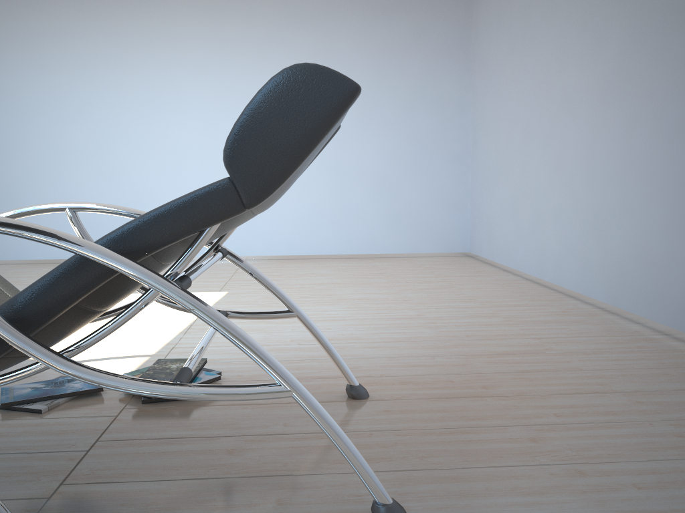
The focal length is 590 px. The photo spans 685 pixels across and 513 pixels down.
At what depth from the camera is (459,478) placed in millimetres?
1438

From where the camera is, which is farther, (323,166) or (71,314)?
(323,166)

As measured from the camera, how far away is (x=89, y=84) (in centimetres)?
573

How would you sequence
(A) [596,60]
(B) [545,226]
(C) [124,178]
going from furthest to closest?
(C) [124,178] > (B) [545,226] > (A) [596,60]

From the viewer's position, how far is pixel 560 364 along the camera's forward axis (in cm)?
236

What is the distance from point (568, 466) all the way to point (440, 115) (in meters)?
4.92

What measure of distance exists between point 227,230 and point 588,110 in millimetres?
2867

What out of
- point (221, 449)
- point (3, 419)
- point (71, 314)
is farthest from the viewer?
point (3, 419)

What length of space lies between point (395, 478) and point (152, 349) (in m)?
1.55

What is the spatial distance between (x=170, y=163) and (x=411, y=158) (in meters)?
2.40

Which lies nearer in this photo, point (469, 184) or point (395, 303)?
point (395, 303)

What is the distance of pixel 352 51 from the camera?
5862mm

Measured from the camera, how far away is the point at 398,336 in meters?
2.82

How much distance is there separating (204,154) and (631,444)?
501cm

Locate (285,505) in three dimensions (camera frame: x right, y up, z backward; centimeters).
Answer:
(-13, -56, -132)

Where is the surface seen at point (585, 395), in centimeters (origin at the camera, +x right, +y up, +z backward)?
(82, -47, -201)

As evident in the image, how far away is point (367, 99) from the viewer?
5923mm

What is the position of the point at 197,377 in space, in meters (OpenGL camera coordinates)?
(-0.52, -0.43, -2.10)

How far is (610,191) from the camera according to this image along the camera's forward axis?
3314 millimetres

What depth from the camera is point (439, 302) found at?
3678 mm

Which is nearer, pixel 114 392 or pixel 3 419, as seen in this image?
pixel 3 419

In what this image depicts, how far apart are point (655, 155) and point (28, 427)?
2881 millimetres

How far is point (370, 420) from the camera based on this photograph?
71.1 inches
